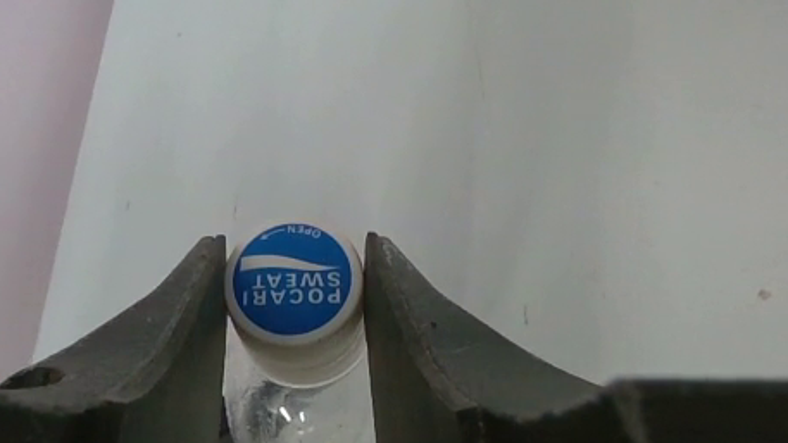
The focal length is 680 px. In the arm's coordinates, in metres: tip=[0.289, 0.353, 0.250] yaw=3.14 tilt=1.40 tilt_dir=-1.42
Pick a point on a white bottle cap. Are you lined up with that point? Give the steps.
White bottle cap: at (297, 274)
Going straight down, the gripper lands at: (297, 256)
Offset right in the image ≈ 0.010 m
Offset up in the image ≈ -0.010 m
Image right, in the arm's axes = (cos(yaw), sin(yaw)) = (cos(3.14), sin(3.14)) = (-1.000, 0.002)
Image up, in the arm's axes = (-sin(yaw), cos(yaw)) = (-0.002, -1.000)
Move = offset right * image right + offset up * image up = 0.010 * (-1.000, 0.002) + (-0.010) * (-0.002, -1.000) = (-0.010, 0.010) m
Target = tip + move = (0.289, 0.353) + (-0.010, 0.010) = (0.279, 0.363) m
Length of the move = sqrt((-0.010)^2 + 0.010^2) = 0.014 m
Lined up (within 0.02 m)? 0.014 < 0.02, so yes
